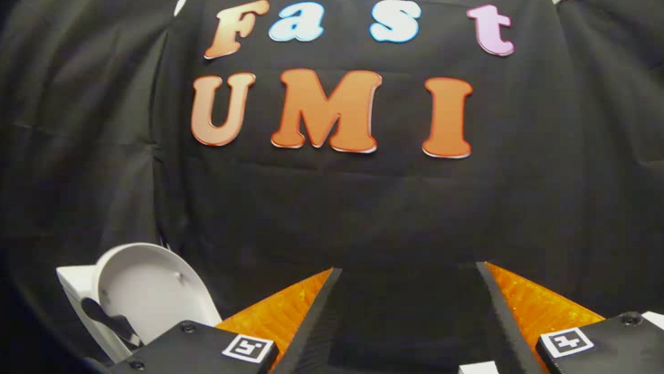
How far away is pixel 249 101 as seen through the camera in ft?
3.912

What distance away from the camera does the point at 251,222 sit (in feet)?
3.955

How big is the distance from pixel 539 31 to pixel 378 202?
1139 millimetres

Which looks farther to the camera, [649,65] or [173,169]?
[173,169]

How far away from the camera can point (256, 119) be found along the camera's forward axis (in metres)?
1.180

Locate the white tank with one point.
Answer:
[72, 285]

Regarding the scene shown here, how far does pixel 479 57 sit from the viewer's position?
3.128ft

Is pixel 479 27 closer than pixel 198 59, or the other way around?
pixel 479 27

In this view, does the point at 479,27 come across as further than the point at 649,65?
Yes

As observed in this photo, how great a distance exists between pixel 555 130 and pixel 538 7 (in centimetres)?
75.6

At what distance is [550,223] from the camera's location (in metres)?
0.872

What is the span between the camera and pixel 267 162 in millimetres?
1170

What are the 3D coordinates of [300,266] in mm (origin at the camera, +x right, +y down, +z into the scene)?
(-140, 368, 1140)

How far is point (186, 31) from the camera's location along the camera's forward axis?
1.299 metres

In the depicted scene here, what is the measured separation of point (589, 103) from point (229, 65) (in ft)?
5.429

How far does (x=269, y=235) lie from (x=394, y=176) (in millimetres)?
584

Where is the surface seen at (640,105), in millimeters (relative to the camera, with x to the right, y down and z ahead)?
(1062, -285, 538)

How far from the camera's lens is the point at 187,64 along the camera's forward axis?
4.328 ft
